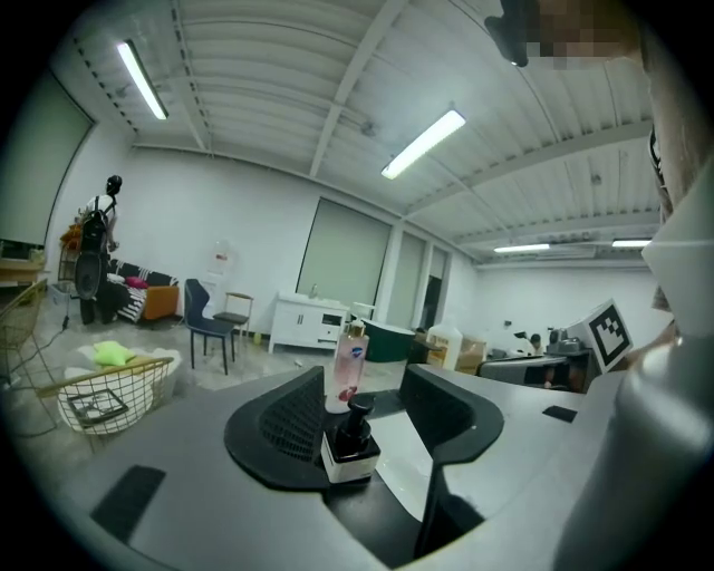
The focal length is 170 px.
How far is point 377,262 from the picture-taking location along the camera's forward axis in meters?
3.35

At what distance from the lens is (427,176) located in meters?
2.20

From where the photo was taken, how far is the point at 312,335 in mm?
2253

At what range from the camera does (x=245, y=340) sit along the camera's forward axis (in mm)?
2101

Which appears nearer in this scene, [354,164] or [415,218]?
[354,164]

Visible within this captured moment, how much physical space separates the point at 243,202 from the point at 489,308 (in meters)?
6.20

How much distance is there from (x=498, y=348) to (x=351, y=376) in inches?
203.72

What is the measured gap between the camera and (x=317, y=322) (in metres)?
2.27

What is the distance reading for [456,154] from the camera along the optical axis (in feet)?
5.33

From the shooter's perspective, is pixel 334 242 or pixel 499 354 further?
pixel 499 354

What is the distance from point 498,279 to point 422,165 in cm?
399.9

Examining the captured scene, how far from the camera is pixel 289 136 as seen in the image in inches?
70.28

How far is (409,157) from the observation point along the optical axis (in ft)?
5.10

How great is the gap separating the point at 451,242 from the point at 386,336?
2.88m

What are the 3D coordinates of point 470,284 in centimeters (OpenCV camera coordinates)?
(318.4, 0.2, 455.4)

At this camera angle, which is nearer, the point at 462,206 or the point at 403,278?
the point at 462,206

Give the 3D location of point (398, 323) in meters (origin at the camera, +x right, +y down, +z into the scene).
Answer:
(0.770, 0.848, 3.561)
